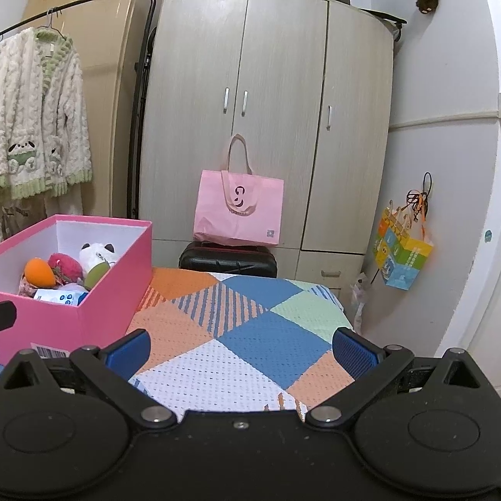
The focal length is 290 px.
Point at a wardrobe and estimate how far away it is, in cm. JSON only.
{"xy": [296, 77], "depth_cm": 97.0}
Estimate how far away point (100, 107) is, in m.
1.023
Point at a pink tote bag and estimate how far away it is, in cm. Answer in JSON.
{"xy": [238, 209], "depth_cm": 104.2}
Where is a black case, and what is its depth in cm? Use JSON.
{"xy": [202, 256], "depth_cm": 102.6}
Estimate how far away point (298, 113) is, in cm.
103.1
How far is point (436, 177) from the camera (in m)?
0.810
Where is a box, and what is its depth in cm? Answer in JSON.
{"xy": [54, 327], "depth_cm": 21.3}
